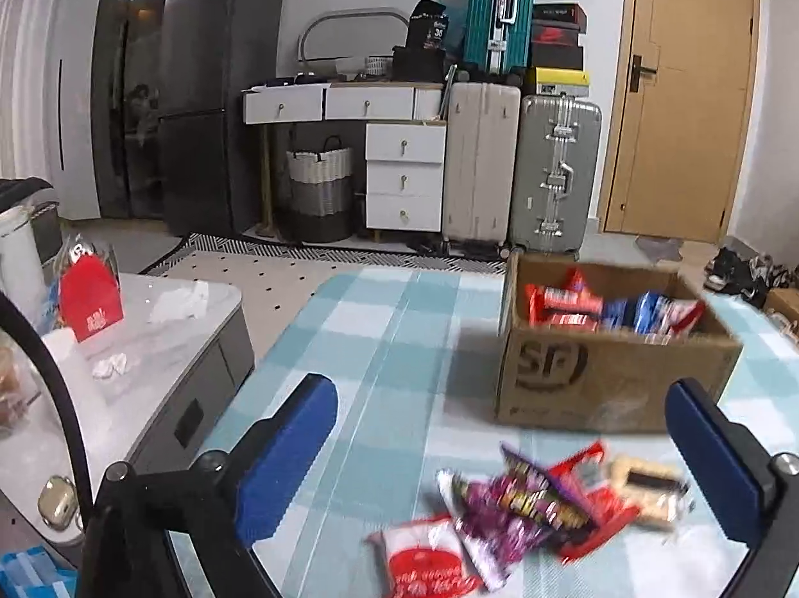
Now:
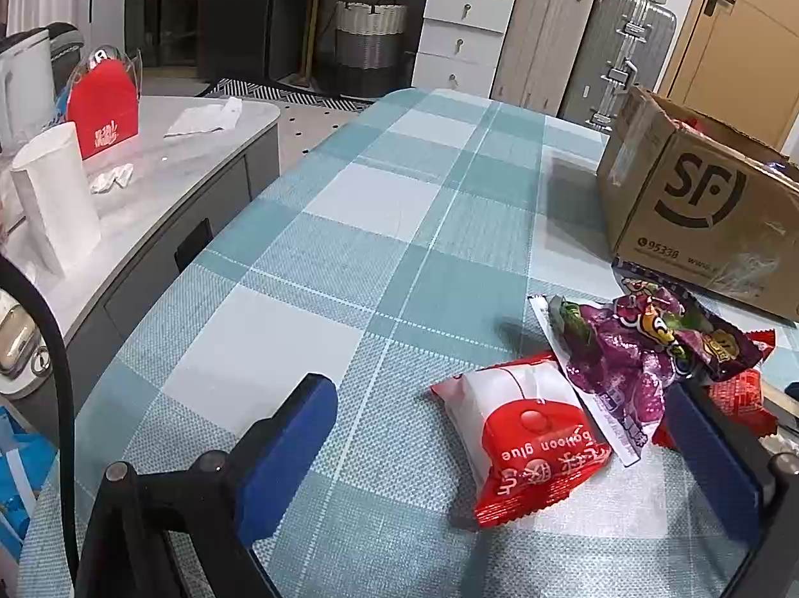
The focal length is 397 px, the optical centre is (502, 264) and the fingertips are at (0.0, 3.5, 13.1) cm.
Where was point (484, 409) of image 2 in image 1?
[390, 552]
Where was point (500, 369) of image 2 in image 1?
[405, 527]
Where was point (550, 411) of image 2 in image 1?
[432, 555]
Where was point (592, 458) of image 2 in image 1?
[457, 585]
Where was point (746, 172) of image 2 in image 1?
[585, 342]
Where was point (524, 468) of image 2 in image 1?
[408, 586]
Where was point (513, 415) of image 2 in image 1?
[408, 556]
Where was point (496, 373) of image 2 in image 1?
[401, 530]
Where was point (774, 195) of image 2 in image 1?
[620, 351]
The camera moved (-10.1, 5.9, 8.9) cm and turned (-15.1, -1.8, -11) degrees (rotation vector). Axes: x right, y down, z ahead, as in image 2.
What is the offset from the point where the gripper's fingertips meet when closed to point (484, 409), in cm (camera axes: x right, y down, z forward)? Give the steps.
Same point in image 1: (390, 552)
Lens distortion: too large to triangulate
Depth by eye ≈ 15.7 cm
Right of the camera ≈ -0.7 cm
Down from the camera ≈ 6.1 cm
Offset = (right, down, depth) - fingertips = (-0.7, 6.1, 15.7) - (0.0, 3.5, 13.1) = (-0.7, 2.6, 2.6) cm
Between the fingers? no
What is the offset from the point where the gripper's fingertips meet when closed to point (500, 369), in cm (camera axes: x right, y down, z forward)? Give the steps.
Same point in image 1: (405, 527)
Lens distortion: too large to triangulate
Depth by eye ≈ 17.5 cm
Right of the camera ≈ -0.1 cm
Down from the camera ≈ 4.8 cm
Offset = (right, down, depth) - fingertips = (-0.1, 4.8, 17.5) - (0.0, 3.5, 13.1) = (-0.1, 1.3, 4.4) cm
Between the fingers? no
